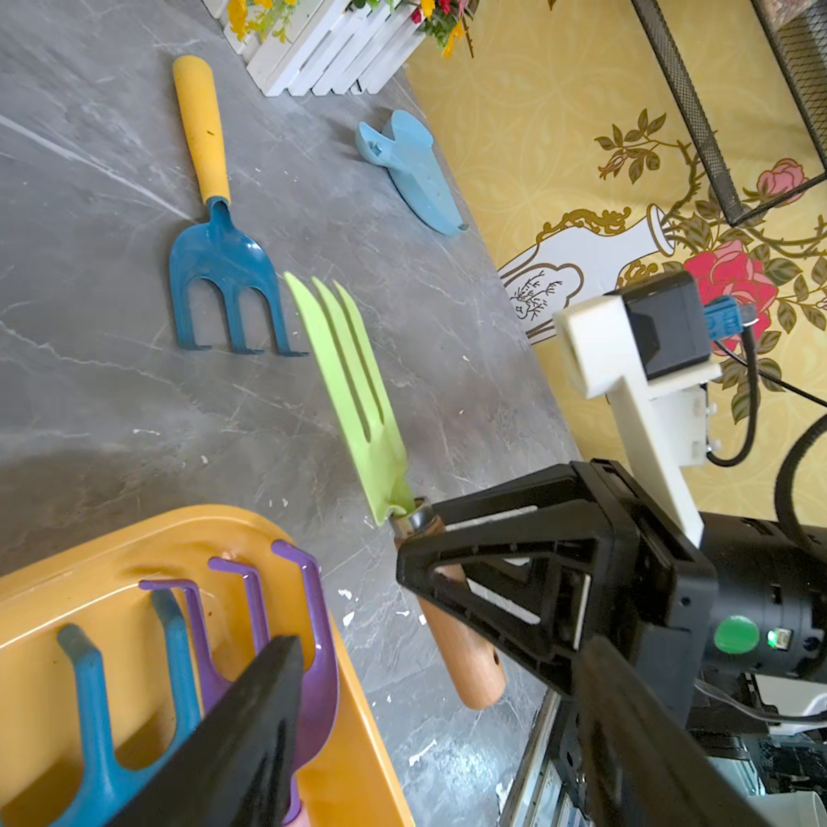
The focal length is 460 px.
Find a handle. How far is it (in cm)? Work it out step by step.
Position in the image: (195, 84)
Opposite edges: (190, 56), (214, 196)
Size in pixels = √((214 − 190)² + (196 − 56)²) = 142 px
Physical size ≈ 9.9 cm
Depth = focal length × physical size / size in pixels = 460 × 9.9 / 142 = 32.1 cm
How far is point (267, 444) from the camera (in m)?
0.286
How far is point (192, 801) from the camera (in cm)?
6.2
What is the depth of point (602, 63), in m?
0.585
